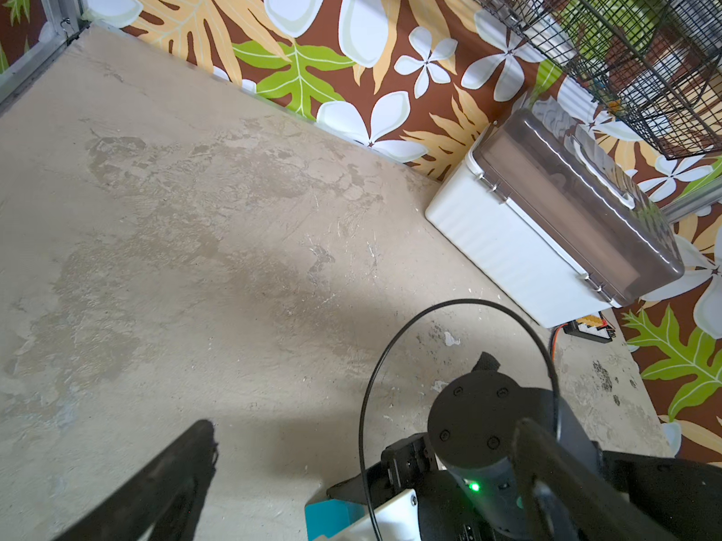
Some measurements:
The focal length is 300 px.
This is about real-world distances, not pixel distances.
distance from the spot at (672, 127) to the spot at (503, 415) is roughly 28 in
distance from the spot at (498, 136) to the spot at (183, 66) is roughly 19 in
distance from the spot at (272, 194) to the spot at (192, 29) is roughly 11 in
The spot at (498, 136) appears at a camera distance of 17 in.
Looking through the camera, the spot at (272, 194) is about 17 in away.
